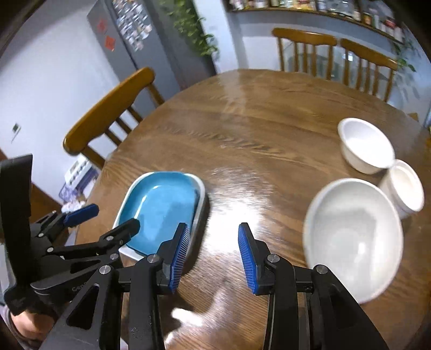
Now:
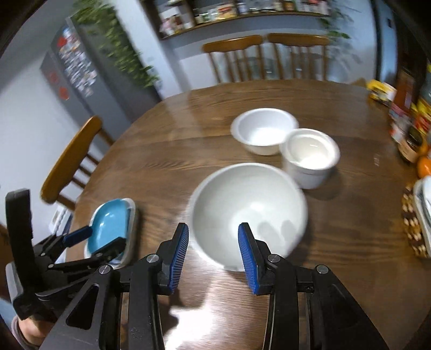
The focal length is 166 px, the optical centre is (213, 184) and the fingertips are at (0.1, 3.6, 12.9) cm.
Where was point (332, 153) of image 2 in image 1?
[420, 195]
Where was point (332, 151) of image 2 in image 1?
[419, 194]
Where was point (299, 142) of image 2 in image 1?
[396, 172]
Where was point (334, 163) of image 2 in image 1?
[421, 207]
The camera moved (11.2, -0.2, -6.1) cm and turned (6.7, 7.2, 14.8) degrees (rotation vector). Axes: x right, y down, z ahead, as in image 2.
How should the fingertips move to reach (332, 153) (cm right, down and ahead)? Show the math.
Same point in image 1: (420, 195)
Lens distortion: too large to triangulate
Estimated depth ≈ 18.8 cm
Right of the camera ≈ 16.7 cm
Down from the camera ≈ -4.4 cm
Offset = (right, down, depth) - fingertips = (16.7, -4.4, 18.8) - (0.1, 3.6, 12.9) = (16.6, -8.0, 5.9) cm
If I closed now, would that point be between the fingertips? no
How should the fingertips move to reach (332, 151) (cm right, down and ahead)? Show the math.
Same point in image 1: (419, 194)
Lens distortion: too large to triangulate
Estimated depth ≈ 19.0 cm
Right of the camera ≈ 16.8 cm
Down from the camera ≈ -4.6 cm
Offset = (right, down, depth) - fingertips = (16.8, -4.6, 19.0) - (0.1, 3.6, 12.9) = (16.7, -8.2, 6.1) cm
If I closed now, would that point be between the fingertips? no
